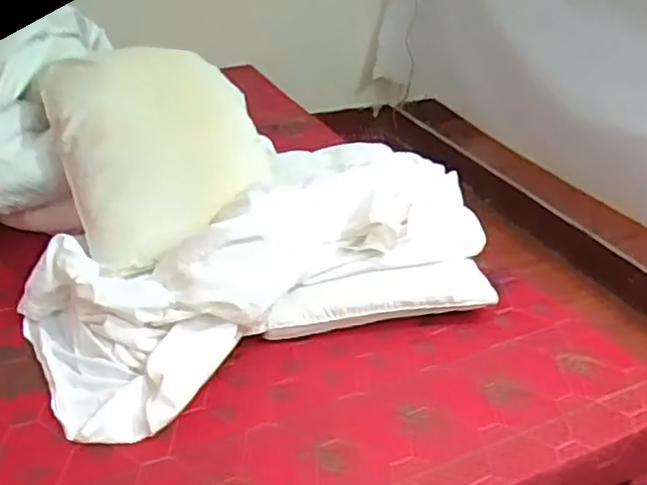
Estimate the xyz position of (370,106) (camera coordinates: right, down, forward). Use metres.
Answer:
(0.164, -0.470, 2.300)

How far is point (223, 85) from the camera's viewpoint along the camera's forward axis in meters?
1.25

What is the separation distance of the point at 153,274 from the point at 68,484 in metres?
0.35

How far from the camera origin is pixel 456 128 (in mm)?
2400

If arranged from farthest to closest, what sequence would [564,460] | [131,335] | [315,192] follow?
[315,192] > [131,335] > [564,460]

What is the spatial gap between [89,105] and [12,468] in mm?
597

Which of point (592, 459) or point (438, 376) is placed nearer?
point (592, 459)

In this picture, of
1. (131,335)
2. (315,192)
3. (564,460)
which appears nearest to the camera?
(564,460)

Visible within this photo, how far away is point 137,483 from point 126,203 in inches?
19.85

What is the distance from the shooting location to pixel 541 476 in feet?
3.04

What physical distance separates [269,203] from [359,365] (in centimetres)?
30.7

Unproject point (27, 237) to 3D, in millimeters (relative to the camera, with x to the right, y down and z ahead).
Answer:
(-590, -9, 1324)

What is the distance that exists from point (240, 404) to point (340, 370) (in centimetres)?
17.4

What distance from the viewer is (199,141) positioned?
1.25 meters

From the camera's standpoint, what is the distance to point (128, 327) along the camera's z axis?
104.8 cm

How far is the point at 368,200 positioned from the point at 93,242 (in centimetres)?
49.1

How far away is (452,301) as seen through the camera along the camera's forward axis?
116.5cm

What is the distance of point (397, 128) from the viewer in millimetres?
2431

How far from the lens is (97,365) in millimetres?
1037

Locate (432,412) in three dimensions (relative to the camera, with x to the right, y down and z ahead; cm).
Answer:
(16.7, 26.1, 101.9)

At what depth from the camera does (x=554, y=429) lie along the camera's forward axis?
0.99m

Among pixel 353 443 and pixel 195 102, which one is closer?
pixel 353 443

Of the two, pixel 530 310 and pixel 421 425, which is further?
pixel 530 310
